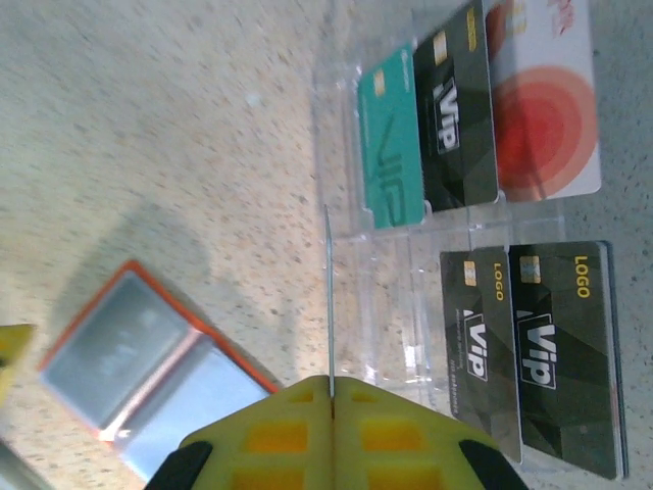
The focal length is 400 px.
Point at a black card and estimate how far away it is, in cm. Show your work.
Location: (459, 111)
Opposite edges: (446, 20), (462, 207)
Size in pixels = √((462 − 446)² + (207 − 20)²) = 188 px
Actual size ≈ 8.4 cm
Distance = focal length × actual size / size in pixels = 400 × 8.4 / 188 = 17.9 cm
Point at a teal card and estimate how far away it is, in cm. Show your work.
Location: (388, 153)
Opposite edges: (384, 60), (396, 226)
Size in pixels = √((396 − 384)² + (226 − 60)²) = 166 px
Actual size ≈ 8.5 cm
Distance = focal length × actual size / size in pixels = 400 × 8.5 / 166 = 20.5 cm
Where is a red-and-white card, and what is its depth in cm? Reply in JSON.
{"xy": [541, 102], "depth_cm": 15.7}
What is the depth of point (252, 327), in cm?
25.9
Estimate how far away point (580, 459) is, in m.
0.150
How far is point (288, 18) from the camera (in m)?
0.258
